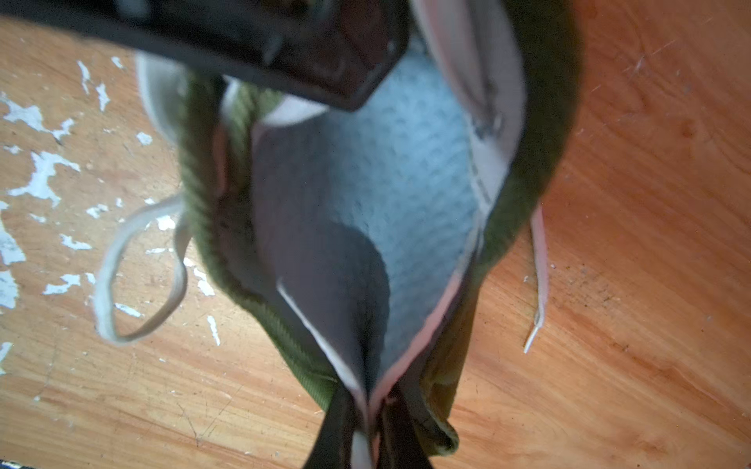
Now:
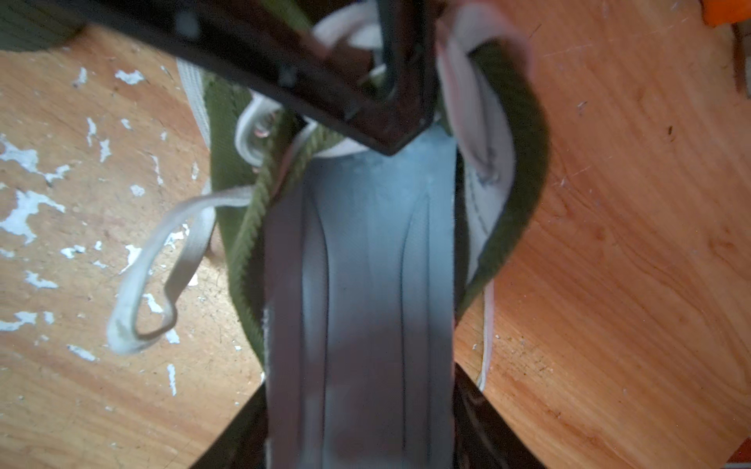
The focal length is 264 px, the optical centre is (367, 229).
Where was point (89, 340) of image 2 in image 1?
[132, 297]
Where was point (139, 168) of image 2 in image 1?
[141, 112]
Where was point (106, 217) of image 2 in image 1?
[120, 172]
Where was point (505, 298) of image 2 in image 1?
[561, 220]
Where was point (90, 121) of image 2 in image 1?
[81, 65]
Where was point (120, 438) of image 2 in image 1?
[178, 386]
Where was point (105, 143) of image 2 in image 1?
[101, 89]
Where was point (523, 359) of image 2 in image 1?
[584, 289]
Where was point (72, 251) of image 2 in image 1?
[96, 210]
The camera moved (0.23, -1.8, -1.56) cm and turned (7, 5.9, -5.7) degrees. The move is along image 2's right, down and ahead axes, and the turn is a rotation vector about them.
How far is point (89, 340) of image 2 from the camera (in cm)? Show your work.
Same point in image 1: (132, 297)
Lens distortion: small
Corrected for the turn = (132, 297) rotated by (-7, -5.9, 5.7) degrees = (59, 313)
Shift in x = 59 − 89 = -30 px
Pixels from centre = 59 − 367 = -308 px
Depth = (focal length × move right − pixels from centre × move ahead) / shift = (264 × 0.23 − (-308) × (-1.56)) / (-30) = (60.72 − 480.48) / (-30) = -419.76 / (-30) = 14.0 cm
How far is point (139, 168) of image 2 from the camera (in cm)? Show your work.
Same point in image 1: (141, 112)
Lens distortion: small, but non-square pixels can throw off triangulation
Estimated depth ≈ 13.1 cm
